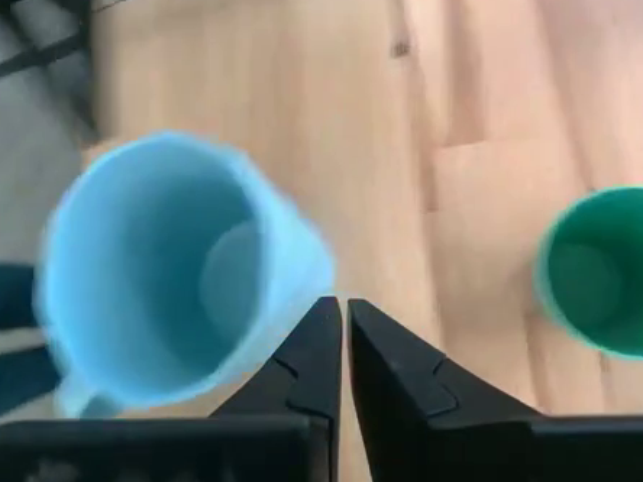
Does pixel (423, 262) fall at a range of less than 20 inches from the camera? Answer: Yes.
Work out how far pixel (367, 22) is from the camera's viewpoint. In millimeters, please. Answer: ~246 millimeters.
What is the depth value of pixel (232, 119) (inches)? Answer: ~10.3 inches.
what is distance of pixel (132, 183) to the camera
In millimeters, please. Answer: ~170 millimeters.
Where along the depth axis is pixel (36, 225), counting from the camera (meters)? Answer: ~1.567 meters.
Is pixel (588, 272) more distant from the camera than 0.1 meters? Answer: Yes.
